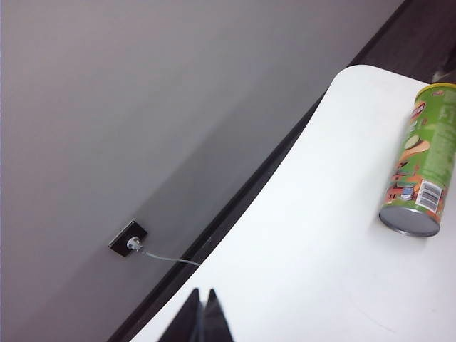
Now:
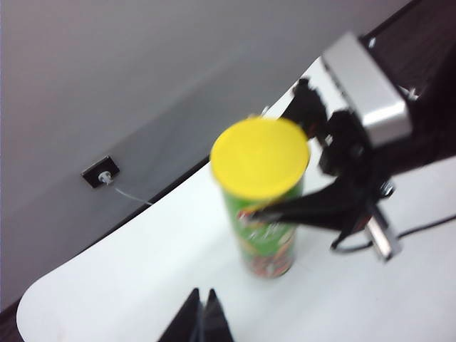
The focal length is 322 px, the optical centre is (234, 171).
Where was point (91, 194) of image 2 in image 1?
[121, 265]
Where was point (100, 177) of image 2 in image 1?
[129, 245]
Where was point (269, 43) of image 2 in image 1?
[274, 72]
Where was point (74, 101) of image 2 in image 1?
[89, 175]
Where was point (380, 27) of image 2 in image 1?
[381, 31]
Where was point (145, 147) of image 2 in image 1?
[169, 203]
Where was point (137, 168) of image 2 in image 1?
[165, 226]
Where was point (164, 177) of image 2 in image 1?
[193, 229]
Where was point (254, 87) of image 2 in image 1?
[268, 118]
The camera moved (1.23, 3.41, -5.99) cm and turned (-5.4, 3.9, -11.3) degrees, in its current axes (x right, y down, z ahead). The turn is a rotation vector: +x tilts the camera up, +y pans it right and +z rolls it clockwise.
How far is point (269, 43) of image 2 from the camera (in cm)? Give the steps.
In image 1: (274, 72)
Lens distortion: small
Corrected for the turn = (274, 72) rotated by (5.4, -3.9, 11.3) degrees = (275, 47)
Shift in x = 275 - 269 = 6 px, too small to triangulate
Estimated depth ≈ 103.1 cm
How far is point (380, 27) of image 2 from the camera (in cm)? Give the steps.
In image 1: (381, 31)
Lens distortion: small
Corrected for the turn = (381, 31) rotated by (5.4, -3.9, 11.3) degrees = (388, 29)
Shift in x = 388 - 380 = 8 px, too small to triangulate
Estimated depth ≈ 148.0 cm
